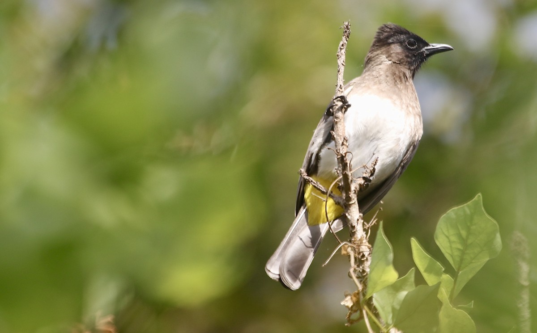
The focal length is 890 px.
How long is the bare twig @ column 350, row 193 in reality (cm)? Answer: 16.5cm
Along the viewing direction, how far away is the bare twig @ column 350, row 193 (cm)? Answer: 47.7cm
